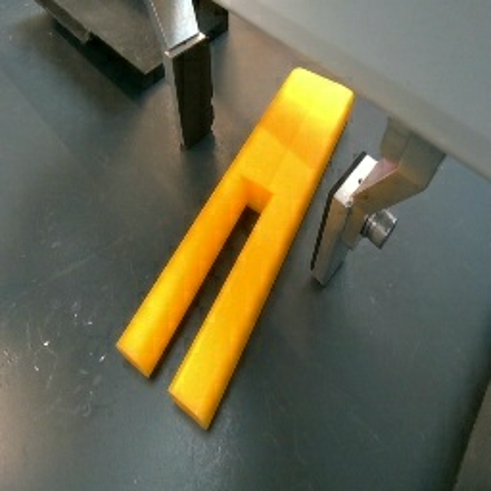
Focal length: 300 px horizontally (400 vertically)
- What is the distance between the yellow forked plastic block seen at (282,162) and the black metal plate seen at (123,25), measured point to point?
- 5.9 inches or so.
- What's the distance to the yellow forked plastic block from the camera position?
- Roughly 5.6 inches.
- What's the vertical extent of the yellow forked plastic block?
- It stands 0.6 inches high.
